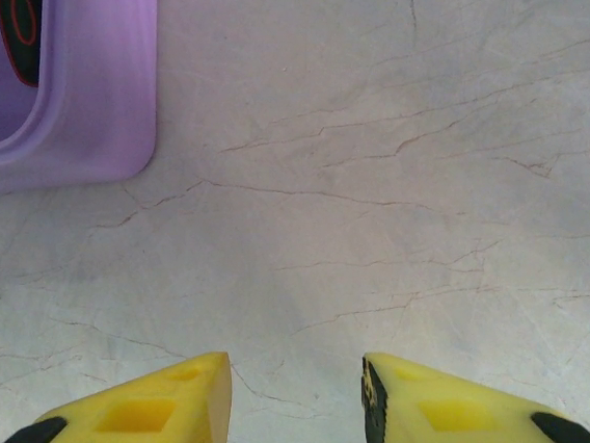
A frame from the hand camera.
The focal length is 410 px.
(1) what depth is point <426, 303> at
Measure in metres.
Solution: 0.164 metres.
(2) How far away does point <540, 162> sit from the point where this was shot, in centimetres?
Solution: 15.9 centimetres.
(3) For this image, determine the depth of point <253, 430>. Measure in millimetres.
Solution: 177 millimetres.
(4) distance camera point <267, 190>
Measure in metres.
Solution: 0.186 metres.
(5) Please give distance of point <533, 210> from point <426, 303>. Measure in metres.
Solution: 0.054 metres.
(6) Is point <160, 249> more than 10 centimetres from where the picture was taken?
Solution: Yes.
